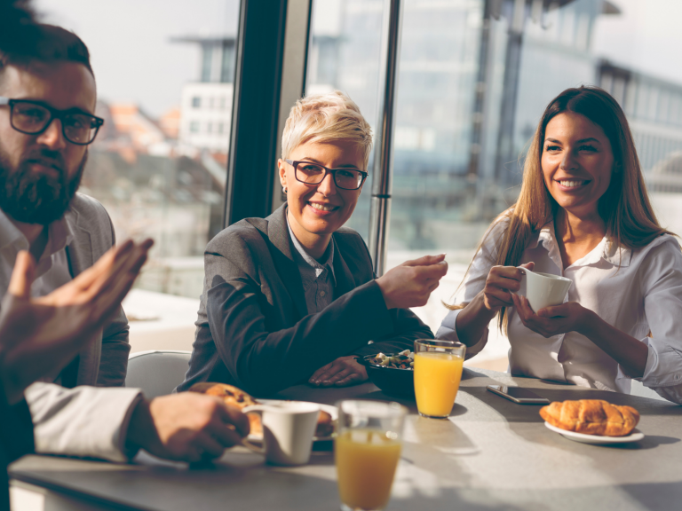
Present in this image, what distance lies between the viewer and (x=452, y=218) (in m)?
7.46

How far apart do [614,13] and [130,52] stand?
23.2 feet

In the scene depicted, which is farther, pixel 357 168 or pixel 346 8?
pixel 346 8

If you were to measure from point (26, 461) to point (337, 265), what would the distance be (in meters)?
0.98

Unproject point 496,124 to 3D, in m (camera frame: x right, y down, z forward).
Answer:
(1.88, -1.58, 7.76)

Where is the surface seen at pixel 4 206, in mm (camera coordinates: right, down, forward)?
(-581, -85, 1077)

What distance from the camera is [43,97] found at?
106 centimetres

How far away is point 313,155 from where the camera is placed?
1512 mm

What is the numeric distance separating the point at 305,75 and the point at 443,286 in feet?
8.53

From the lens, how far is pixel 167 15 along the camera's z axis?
2.43m

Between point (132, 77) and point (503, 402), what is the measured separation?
1829mm

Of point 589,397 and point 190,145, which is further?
point 190,145

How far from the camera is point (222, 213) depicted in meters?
2.39

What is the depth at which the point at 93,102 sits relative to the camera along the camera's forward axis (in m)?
1.13

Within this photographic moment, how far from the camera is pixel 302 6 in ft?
7.68

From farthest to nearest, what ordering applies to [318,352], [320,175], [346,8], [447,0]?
1. [447,0]
2. [346,8]
3. [320,175]
4. [318,352]

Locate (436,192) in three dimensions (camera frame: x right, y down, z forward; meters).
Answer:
(1.09, -0.73, 7.35)

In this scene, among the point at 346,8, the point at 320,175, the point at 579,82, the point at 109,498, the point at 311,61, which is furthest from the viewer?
the point at 346,8

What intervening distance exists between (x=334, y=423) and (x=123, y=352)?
0.65 m

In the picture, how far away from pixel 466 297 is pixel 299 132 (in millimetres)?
730

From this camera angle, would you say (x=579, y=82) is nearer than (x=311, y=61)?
Yes

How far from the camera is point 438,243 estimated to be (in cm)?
725

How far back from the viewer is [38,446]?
855 millimetres
